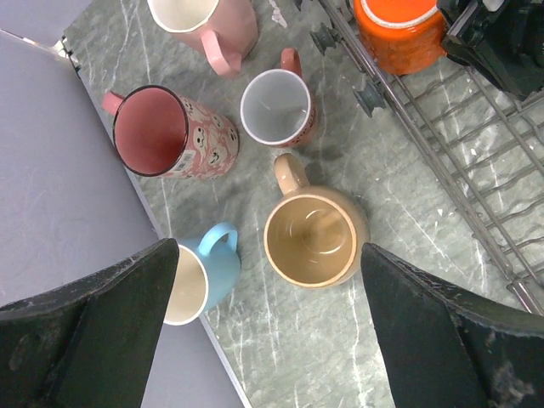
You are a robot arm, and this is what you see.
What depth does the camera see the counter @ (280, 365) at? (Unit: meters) Around 0.407 metres.
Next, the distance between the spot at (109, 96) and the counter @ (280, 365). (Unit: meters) approx 0.362 metres
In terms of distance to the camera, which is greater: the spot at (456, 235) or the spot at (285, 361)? the spot at (285, 361)
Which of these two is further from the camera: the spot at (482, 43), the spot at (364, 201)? I think the spot at (364, 201).
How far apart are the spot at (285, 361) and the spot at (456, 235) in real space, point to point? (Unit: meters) About 0.245 metres, straight-line.
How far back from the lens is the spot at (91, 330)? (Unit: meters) 0.082 metres or so.
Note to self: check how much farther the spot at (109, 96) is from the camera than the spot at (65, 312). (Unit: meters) by 0.266 metres
